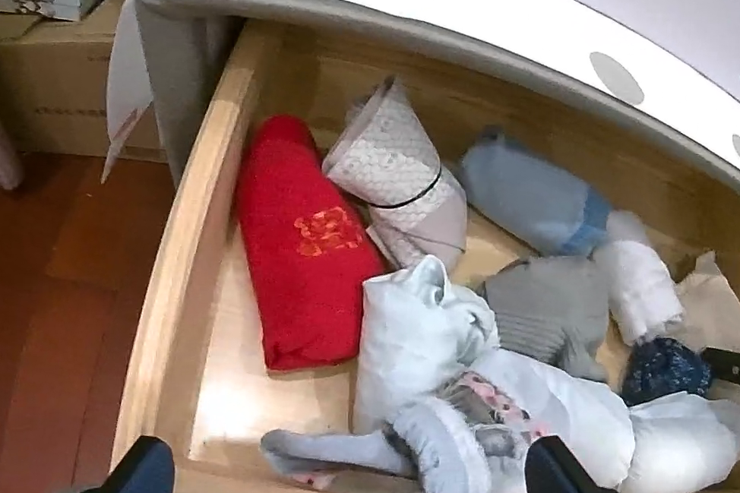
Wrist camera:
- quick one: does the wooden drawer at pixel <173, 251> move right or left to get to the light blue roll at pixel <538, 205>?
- right
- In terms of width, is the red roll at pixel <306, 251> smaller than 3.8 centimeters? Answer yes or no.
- no
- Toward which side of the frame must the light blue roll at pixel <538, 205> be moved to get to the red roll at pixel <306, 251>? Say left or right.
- left
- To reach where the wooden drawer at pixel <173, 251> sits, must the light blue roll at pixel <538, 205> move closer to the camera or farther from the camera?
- closer
